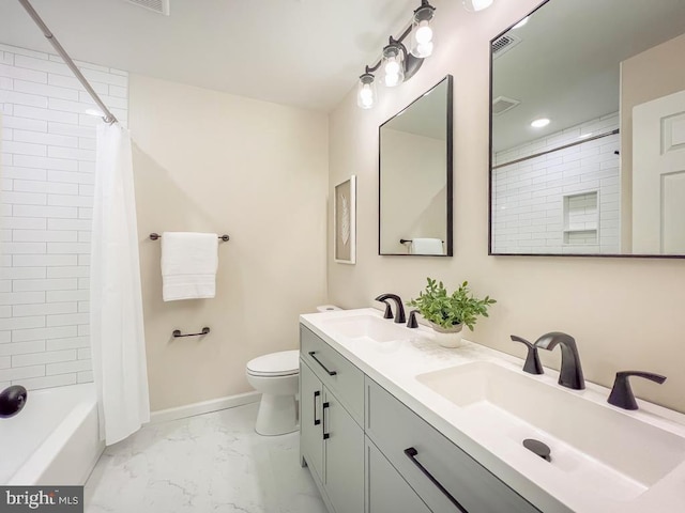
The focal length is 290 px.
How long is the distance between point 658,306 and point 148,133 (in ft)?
8.70

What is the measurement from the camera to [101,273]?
65.7 inches

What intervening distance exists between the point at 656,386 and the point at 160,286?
245 centimetres

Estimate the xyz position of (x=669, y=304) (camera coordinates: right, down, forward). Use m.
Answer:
(0.77, 0.11, 0.68)

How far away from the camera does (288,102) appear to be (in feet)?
7.70

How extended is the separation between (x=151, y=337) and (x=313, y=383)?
1.35 meters

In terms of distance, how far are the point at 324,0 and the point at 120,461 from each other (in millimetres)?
2707

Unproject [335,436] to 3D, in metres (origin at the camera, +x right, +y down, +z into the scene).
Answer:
(-0.03, 0.72, 1.17)

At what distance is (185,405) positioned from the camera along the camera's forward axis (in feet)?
6.94

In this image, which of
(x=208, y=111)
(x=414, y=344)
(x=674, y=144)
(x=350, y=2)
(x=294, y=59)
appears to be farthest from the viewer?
(x=208, y=111)

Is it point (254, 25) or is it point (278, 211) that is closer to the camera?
point (254, 25)

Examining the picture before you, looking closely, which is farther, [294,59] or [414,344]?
[294,59]

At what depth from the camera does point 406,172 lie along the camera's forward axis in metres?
1.58

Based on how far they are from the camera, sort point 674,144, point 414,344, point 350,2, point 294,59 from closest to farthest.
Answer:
point 674,144 < point 414,344 < point 350,2 < point 294,59

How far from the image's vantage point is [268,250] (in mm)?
2361

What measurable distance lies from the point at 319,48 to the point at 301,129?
78cm

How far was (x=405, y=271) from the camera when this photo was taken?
1.59 meters

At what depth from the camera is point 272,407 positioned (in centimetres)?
193

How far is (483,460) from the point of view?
0.54m

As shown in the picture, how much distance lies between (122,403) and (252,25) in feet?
7.40

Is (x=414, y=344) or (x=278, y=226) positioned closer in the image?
(x=414, y=344)

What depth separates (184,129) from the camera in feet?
6.87

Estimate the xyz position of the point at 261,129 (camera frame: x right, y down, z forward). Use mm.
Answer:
(-645, -1013, 2322)
